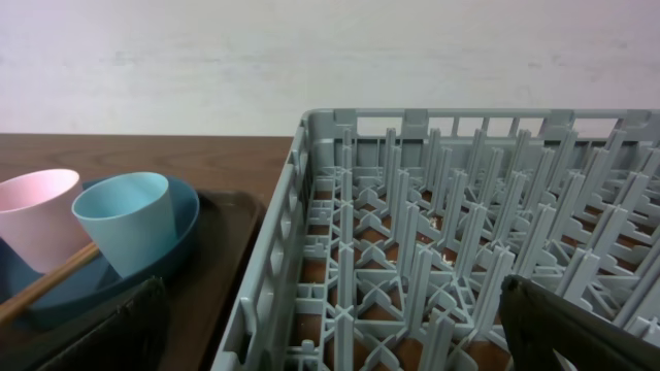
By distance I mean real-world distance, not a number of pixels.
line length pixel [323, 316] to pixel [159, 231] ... 0.16 m
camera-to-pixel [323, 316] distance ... 0.27 m
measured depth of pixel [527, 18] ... 0.50 m
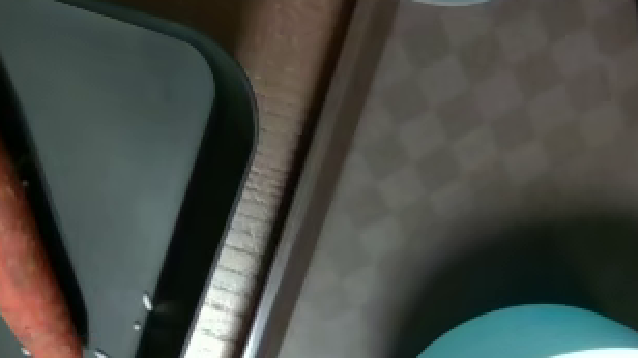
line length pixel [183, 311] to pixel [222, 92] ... 0.07 m
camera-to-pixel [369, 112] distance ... 0.20 m
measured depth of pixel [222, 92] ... 0.20 m
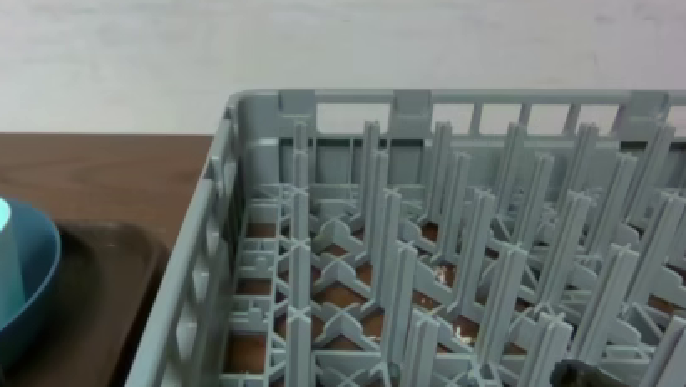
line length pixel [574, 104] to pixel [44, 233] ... 0.42 m
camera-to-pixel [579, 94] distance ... 0.48 m
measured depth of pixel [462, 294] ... 0.37 m
